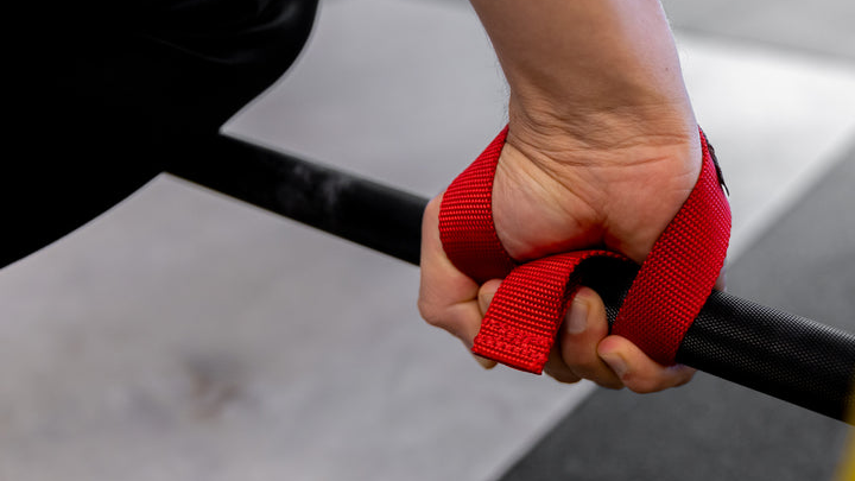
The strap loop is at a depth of 55.6 cm.
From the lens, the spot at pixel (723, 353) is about 55.5 cm away.
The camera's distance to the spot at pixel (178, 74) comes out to 69.1 cm.
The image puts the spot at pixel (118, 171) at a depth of 69.1 cm.
